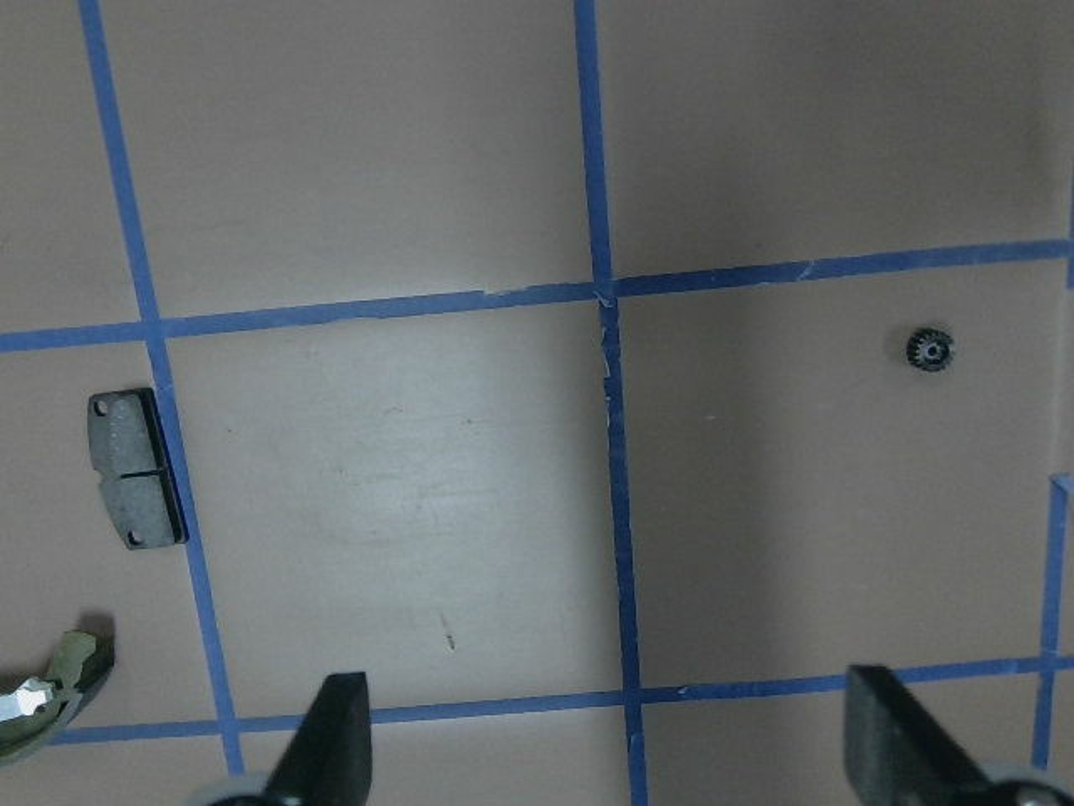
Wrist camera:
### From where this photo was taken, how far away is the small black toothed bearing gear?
0.407 m.

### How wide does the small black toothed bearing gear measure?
0.024 m.

